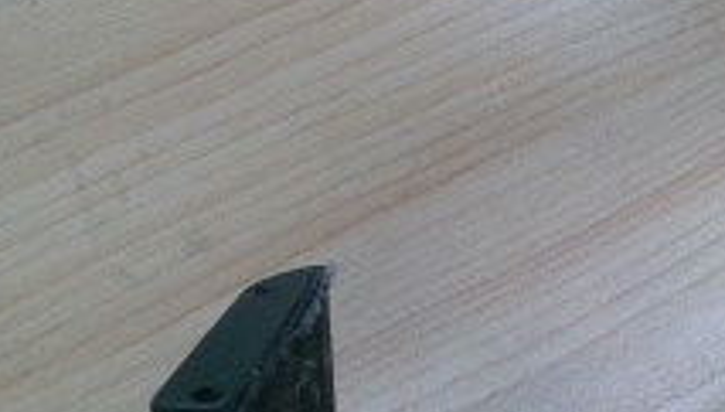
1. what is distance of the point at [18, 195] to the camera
18.9 cm
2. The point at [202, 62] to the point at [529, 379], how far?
12.0 cm
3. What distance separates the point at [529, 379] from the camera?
13.8 cm
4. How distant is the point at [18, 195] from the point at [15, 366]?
4.5 cm
